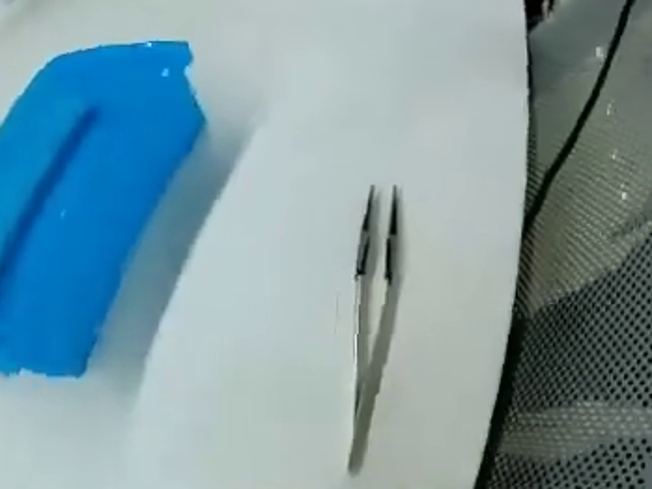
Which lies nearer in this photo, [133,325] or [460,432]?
[460,432]

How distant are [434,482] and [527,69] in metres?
0.254

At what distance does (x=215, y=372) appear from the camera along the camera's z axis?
15.1 centimetres

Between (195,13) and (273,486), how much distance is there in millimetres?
331

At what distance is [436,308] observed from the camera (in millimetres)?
156

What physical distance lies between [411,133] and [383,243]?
0.067 metres

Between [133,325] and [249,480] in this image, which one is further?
[133,325]

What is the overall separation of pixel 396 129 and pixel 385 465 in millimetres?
160

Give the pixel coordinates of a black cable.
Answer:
(587, 107)

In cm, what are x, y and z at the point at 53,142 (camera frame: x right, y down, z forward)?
(-17.5, -7.4, 20.5)

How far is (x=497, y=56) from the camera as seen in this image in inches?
8.89

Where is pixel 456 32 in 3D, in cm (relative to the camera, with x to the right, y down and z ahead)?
(8.6, -15.3, 23.8)

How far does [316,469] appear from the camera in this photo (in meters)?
0.131

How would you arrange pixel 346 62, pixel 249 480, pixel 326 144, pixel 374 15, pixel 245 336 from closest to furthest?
pixel 249 480 → pixel 245 336 → pixel 326 144 → pixel 346 62 → pixel 374 15

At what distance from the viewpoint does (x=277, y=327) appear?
0.157 metres

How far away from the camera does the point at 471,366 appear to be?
0.144 metres

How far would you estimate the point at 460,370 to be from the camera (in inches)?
5.68

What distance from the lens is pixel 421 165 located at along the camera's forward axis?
0.188 metres
